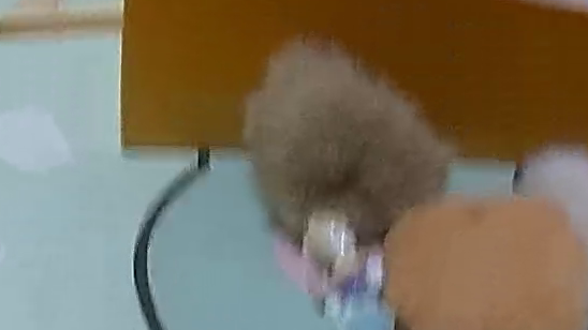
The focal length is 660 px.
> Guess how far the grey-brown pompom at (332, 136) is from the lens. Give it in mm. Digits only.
156
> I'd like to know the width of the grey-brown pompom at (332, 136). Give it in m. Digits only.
0.044
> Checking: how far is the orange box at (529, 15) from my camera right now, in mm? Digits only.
170
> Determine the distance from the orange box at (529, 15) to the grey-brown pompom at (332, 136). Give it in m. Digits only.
0.071
